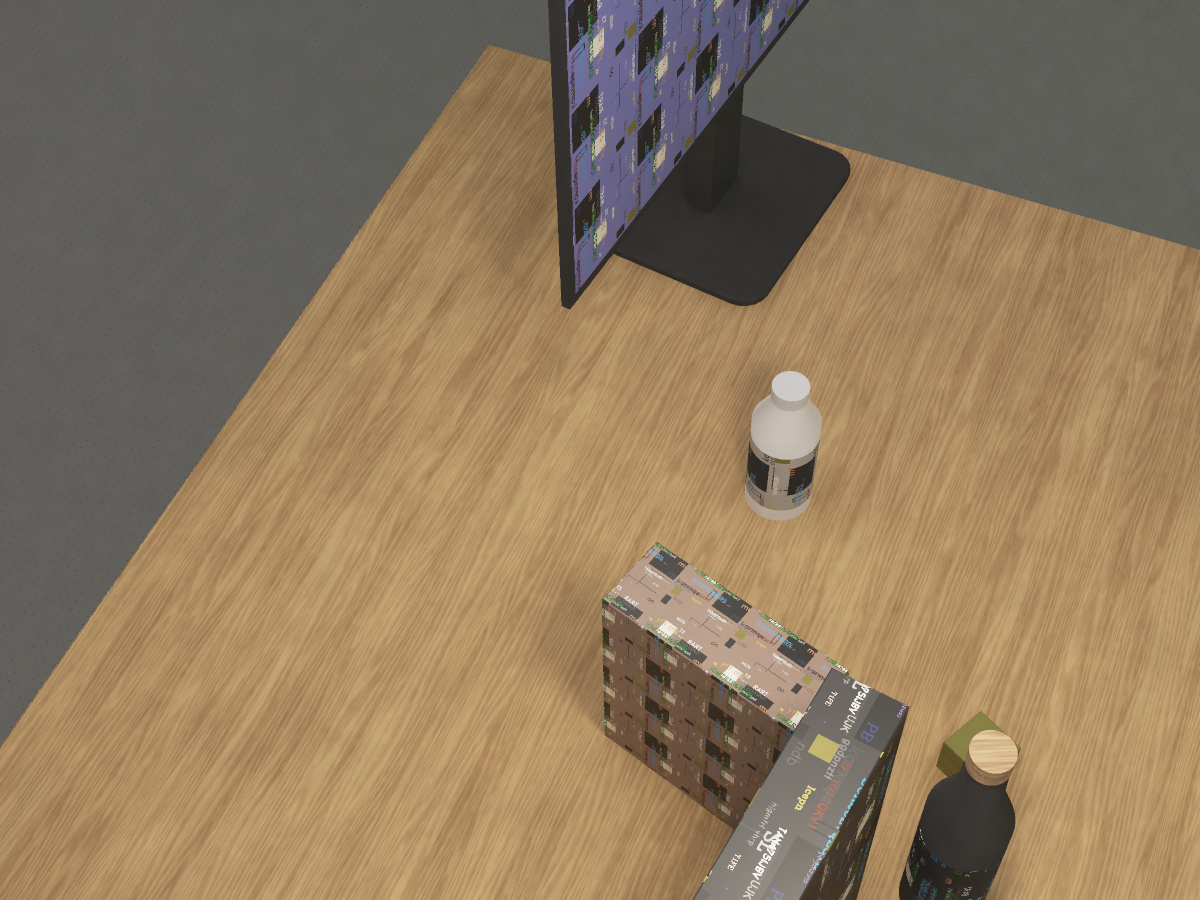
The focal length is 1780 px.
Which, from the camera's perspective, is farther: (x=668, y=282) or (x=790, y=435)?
(x=668, y=282)

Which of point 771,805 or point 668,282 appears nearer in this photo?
point 771,805

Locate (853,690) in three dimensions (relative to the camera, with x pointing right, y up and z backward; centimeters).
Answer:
(15.0, -14.2, -105.1)

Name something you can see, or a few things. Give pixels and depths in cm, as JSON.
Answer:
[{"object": "monitor", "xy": [648, 125], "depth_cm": 141.4}, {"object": "box", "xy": [702, 681], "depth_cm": 118.8}]

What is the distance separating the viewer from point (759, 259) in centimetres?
164.6

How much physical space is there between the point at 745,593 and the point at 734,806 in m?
0.209

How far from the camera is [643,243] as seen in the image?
5.445 feet

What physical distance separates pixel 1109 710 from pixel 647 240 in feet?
1.974

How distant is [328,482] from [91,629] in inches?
9.01

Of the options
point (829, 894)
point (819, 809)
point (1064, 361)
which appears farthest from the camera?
point (1064, 361)

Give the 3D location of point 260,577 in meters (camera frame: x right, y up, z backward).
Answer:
(-0.279, -0.105, -1.459)

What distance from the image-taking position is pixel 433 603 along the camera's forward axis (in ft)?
4.733

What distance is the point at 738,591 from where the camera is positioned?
1446 millimetres

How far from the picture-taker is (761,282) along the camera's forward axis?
5.346 feet

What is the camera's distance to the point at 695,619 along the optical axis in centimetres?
119.8

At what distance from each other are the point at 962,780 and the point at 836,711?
0.455ft

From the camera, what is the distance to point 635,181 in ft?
4.725

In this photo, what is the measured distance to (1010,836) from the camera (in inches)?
46.03
